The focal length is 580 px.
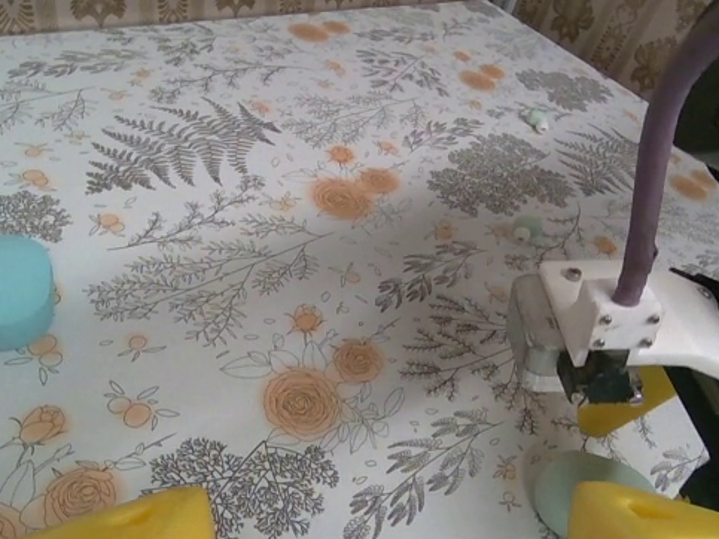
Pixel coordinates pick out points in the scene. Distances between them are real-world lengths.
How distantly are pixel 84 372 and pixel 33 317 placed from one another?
3.4 cm

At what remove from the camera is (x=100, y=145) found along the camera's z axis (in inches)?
15.82

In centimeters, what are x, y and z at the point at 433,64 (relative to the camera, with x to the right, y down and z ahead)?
(7.9, -21.7, 62.4)

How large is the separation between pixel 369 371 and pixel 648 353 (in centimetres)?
16.5

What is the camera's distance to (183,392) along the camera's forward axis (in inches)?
11.13

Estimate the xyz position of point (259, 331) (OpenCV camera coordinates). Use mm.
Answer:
(-55, 34, 319)

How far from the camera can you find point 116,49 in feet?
1.619

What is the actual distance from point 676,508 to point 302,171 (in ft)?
1.252

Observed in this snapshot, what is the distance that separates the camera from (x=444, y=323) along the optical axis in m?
0.355

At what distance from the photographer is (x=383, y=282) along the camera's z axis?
369 millimetres

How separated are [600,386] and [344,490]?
133 mm

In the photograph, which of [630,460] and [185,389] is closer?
[185,389]

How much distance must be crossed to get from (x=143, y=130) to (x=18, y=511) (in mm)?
277

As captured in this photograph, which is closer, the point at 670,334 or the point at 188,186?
the point at 670,334

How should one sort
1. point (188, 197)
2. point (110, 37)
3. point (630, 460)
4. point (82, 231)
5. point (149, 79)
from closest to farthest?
point (630, 460) < point (82, 231) < point (188, 197) < point (149, 79) < point (110, 37)

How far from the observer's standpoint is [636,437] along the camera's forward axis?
32.5 centimetres

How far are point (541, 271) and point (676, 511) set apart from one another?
137 mm

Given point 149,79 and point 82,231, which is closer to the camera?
point 82,231

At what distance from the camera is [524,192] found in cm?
48.5

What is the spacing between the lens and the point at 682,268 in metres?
0.460

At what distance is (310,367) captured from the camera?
1.015 feet

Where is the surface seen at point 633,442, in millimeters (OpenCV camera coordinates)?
(157, 100, 321)

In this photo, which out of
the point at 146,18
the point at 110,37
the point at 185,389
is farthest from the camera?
the point at 146,18
